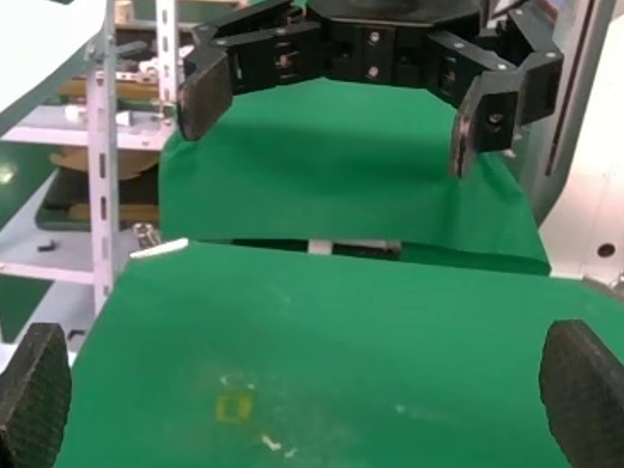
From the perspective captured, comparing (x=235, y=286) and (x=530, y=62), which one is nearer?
(x=530, y=62)

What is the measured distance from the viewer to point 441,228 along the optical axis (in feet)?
4.678

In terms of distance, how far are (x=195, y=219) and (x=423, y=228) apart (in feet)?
1.401

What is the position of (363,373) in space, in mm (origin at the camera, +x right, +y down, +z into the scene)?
(48, 135, 718)

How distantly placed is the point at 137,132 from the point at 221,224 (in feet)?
0.843

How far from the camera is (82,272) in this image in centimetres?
163.7

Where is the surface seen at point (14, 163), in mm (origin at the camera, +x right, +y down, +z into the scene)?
(-1190, -283, 2916)

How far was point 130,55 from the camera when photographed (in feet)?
5.490

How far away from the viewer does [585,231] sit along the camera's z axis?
78.50 inches

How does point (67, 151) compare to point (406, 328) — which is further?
point (67, 151)

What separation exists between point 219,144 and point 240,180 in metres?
0.077

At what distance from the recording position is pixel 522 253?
136.5 cm

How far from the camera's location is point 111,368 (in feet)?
2.258

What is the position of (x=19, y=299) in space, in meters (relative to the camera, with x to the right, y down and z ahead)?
(-0.849, 0.190, 2.088)

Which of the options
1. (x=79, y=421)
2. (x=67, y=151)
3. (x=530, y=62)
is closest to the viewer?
(x=530, y=62)

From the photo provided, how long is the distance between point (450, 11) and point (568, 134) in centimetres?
166.8

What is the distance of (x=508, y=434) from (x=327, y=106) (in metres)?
0.847

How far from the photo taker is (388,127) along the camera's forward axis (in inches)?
52.49

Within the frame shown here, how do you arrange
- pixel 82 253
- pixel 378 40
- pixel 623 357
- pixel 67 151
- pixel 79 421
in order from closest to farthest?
1. pixel 378 40
2. pixel 79 421
3. pixel 623 357
4. pixel 82 253
5. pixel 67 151

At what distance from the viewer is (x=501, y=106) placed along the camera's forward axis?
0.262 m

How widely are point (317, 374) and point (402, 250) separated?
758mm

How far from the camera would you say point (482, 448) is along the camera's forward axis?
0.645m

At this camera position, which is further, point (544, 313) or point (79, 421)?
point (544, 313)
